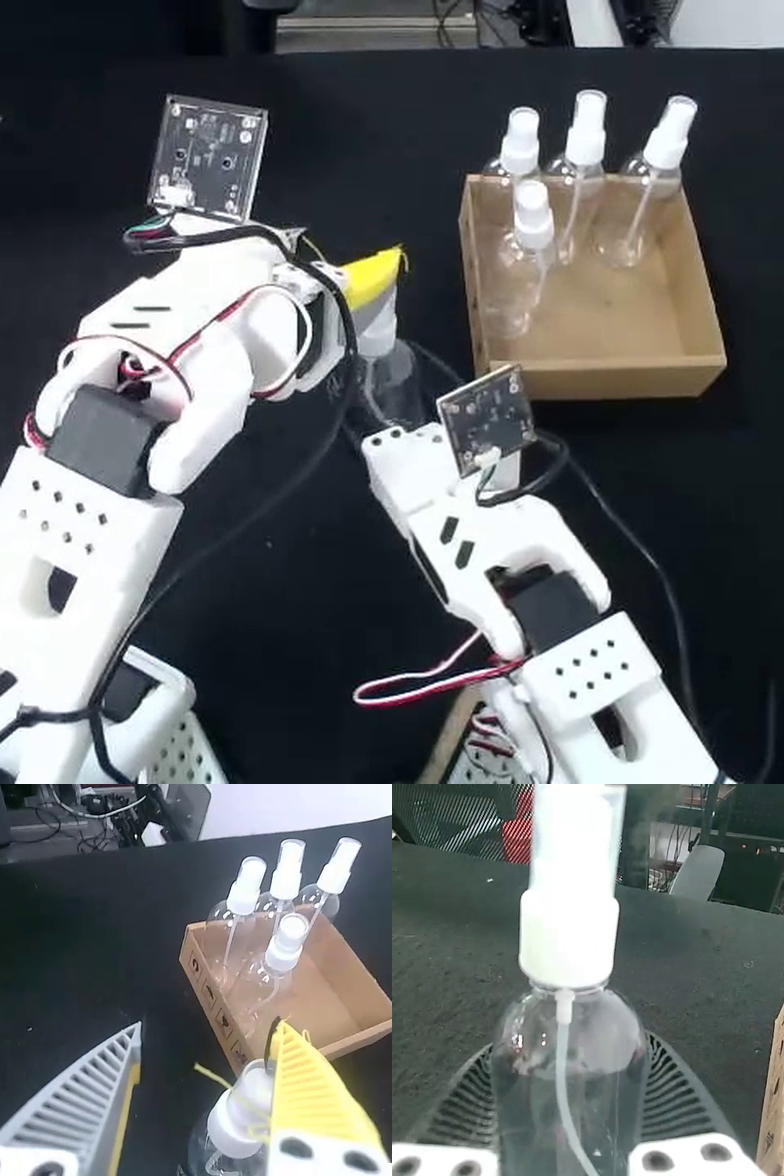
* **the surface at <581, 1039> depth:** 98 mm
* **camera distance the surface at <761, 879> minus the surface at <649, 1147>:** 1489 mm
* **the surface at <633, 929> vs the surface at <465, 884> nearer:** the surface at <633, 929>
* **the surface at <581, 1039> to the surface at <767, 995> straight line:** 266 mm
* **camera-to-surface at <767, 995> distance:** 315 mm
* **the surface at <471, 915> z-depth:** 432 mm
